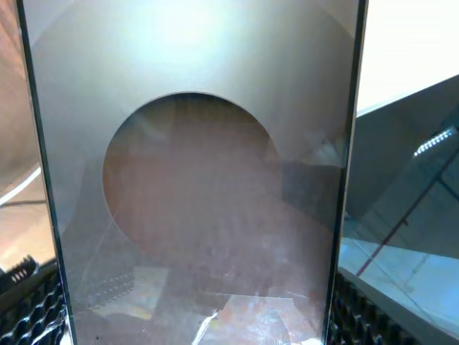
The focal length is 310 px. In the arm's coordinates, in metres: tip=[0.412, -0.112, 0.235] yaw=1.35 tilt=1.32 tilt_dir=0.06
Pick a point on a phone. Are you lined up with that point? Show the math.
Phone: pixel (192, 91)
Where the gripper would land if lowered vertically: (195, 282)
Gap right in the image ≈ 0.039 m
Gap up in the image ≈ 0.012 m
Image right, in the arm's axes = (cos(yaw), sin(yaw)) = (cos(1.35), sin(1.35)) = (0.219, 0.976)
Image up, in the arm's axes = (-sin(yaw), cos(yaw)) = (-0.976, 0.219)
Move = gap right × image right + gap up × image up = 0.039 × (0.219, 0.976) + 0.012 × (-0.976, 0.219) = (-0.003, 0.041) m
Target = tip + move = (0.412, -0.112) + (-0.003, 0.041) = (0.409, -0.071) m
Length of the move = √((-0.003)² + 0.041²) = 0.041 m
Lined up (within 0.02 m)? 0.041 ≥ 0.02, so no
